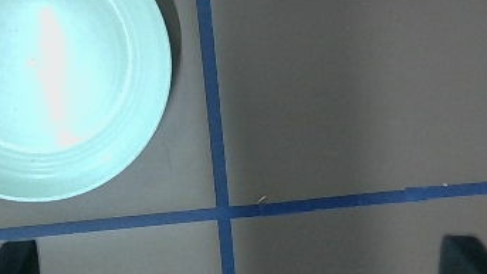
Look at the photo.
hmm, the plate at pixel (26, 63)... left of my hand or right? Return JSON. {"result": "left"}
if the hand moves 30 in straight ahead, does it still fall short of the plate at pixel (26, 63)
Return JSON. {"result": false}
